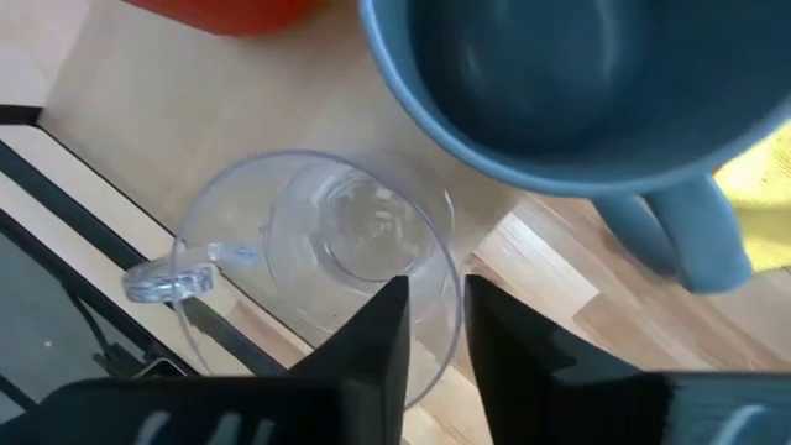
To drag the grey-blue mug at (x=595, y=98) away from the centre of the photo, which way should it be pulled, right or left?

right

Was the camera aimed too far left to have the grey-blue mug at (x=595, y=98) centred?

yes

To reach the yellow cloth at (x=754, y=178) from the image centre, should the gripper move away from or towards the image's right edge?

towards

